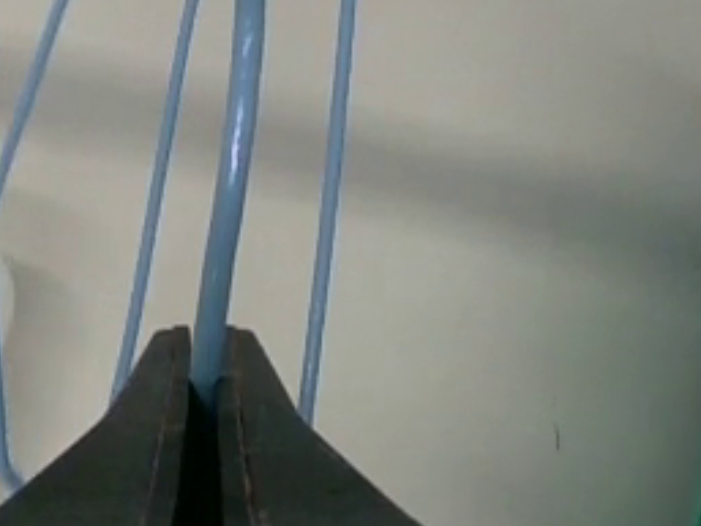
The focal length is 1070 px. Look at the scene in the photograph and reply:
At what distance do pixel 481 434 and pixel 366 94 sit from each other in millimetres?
201

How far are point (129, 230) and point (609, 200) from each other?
0.261 metres

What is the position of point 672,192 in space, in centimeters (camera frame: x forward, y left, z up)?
(59.0, -16.9, 3.8)

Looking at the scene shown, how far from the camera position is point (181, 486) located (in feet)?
0.301

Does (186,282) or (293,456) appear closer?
(293,456)

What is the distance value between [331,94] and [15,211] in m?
0.193

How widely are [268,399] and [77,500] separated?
32 mm

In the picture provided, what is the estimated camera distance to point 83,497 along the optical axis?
8.6 cm

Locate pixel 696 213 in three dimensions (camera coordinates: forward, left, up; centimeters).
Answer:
(58.6, -18.0, 2.6)

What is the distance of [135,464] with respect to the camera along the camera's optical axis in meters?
0.094

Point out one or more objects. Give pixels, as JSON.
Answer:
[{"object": "thin blue wire hanger", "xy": [233, 107]}]

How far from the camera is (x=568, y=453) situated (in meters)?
0.547

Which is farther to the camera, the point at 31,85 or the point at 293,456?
the point at 31,85

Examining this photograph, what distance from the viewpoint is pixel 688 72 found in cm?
61.4

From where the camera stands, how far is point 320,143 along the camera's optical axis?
60.3cm

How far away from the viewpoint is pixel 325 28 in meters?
0.626

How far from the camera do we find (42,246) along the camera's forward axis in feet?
1.916

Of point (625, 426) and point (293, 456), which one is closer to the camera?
point (293, 456)
